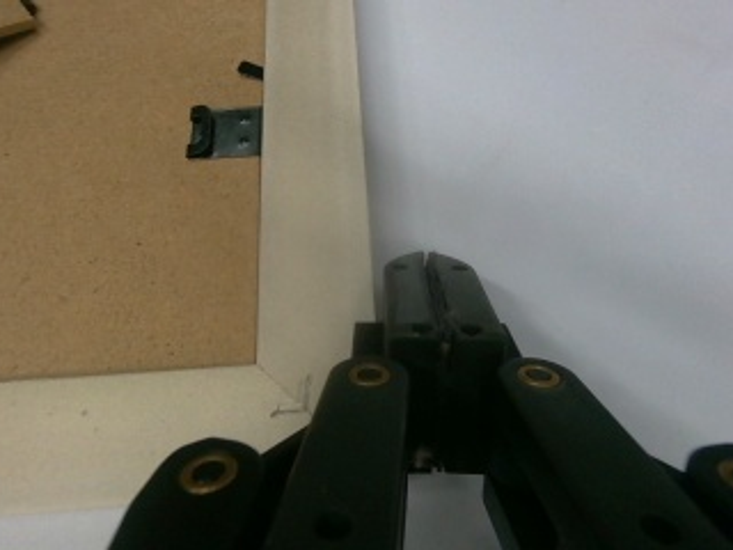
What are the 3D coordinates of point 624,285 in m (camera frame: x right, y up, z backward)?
(0.063, -0.003, -0.119)

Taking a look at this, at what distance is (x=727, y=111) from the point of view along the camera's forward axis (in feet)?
0.456

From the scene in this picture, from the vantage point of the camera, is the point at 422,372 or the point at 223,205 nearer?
the point at 422,372

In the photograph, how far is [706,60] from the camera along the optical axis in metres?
0.146

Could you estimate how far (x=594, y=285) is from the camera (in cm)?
12.0

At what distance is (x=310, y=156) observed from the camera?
0.430 feet

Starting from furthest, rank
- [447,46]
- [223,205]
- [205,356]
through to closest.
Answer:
[447,46], [223,205], [205,356]

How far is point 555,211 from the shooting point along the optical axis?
127 millimetres

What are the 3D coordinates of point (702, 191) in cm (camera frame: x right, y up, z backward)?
(8.9, 2.2, -12.9)

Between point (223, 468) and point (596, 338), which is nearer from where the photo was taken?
point (223, 468)

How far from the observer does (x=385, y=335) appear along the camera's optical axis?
0.264 feet

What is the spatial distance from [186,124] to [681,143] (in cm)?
13.8

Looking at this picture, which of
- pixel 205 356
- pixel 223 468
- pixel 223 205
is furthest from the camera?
pixel 223 205

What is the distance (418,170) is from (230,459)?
3.69 inches

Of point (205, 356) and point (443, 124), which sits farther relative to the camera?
point (443, 124)

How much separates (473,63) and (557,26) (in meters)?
0.031

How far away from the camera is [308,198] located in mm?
125

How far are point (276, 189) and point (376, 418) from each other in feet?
0.262

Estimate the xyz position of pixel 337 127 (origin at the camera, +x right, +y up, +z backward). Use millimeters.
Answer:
(-7, 39, -131)

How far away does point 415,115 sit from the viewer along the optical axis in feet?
0.460

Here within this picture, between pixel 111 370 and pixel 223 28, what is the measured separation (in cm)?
10.9

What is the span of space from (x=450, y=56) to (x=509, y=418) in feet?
0.383

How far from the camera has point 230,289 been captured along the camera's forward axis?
115 millimetres
